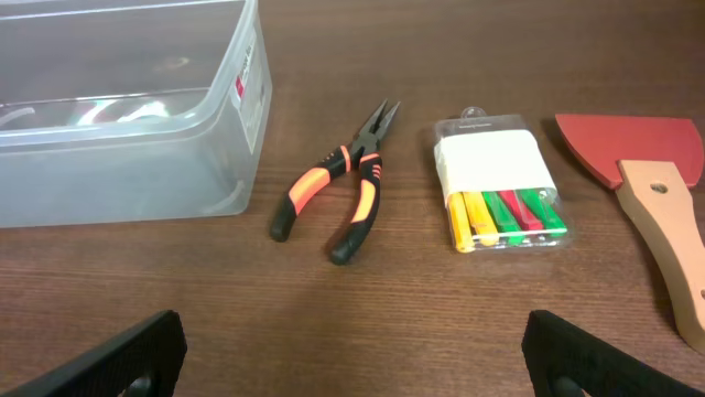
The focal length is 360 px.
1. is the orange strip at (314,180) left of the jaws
Yes.
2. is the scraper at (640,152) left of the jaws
No.
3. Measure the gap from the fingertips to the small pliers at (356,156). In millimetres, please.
197 millimetres.
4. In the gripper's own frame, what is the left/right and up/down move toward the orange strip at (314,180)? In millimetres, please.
26 millimetres to the left, 26 millimetres down.
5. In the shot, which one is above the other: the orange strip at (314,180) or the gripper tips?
The orange strip at (314,180).
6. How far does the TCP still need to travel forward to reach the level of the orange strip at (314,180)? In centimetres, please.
17.0 centimetres.
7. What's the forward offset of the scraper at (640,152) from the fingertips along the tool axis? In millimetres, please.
175 millimetres.
